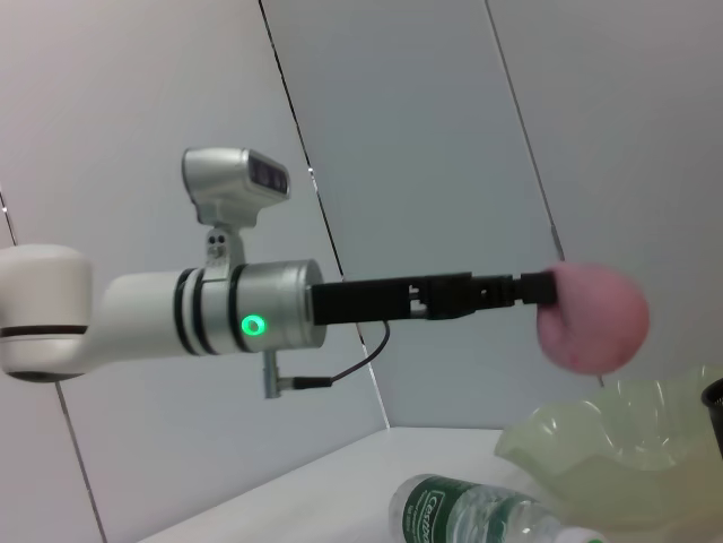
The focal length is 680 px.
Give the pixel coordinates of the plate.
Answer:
(616,454)

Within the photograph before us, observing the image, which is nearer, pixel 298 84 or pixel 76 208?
pixel 76 208

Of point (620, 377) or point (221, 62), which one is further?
point (221, 62)

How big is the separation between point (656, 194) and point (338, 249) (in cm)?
51.1

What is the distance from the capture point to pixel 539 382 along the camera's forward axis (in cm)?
73.5

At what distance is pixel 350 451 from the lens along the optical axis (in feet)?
3.005

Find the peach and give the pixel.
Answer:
(590, 316)

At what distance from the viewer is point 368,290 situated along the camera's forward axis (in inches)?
16.77

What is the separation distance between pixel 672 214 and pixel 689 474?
23.5 centimetres

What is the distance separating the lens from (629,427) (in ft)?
1.912

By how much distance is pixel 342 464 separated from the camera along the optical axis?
0.859 meters

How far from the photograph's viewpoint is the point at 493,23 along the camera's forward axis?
2.190 feet

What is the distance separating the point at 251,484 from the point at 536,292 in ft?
1.904

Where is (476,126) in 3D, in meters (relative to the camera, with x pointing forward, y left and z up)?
(0.720, -0.112, 0.155)

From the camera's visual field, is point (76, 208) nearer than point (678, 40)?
No

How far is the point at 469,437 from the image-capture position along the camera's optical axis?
808 mm

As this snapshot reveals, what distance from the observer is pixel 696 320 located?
1.889ft

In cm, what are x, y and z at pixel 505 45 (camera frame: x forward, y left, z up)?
(66.3, -13.1, 21.9)

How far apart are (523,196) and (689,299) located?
0.618 ft
